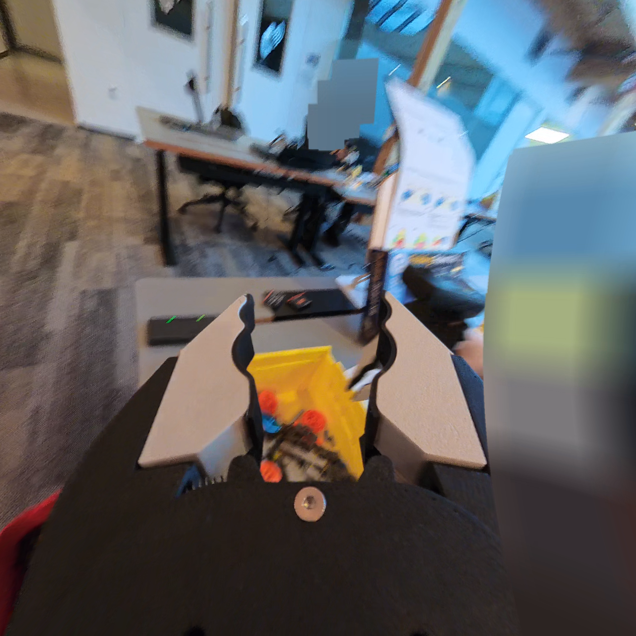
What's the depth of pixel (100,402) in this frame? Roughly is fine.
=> 103 centimetres.
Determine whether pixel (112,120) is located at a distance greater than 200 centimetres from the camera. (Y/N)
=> Y.
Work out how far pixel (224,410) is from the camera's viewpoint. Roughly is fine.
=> 7 centimetres.
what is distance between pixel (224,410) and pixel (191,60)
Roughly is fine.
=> 469 centimetres.
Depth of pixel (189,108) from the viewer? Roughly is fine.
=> 350 centimetres.
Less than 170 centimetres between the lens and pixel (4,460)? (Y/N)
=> Y.
